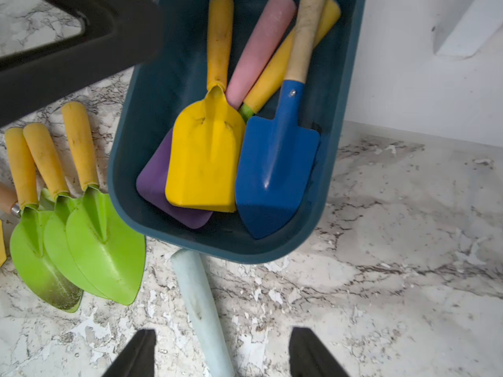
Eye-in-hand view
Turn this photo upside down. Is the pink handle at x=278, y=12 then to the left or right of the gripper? left
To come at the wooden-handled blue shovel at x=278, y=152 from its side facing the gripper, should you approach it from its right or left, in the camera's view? left
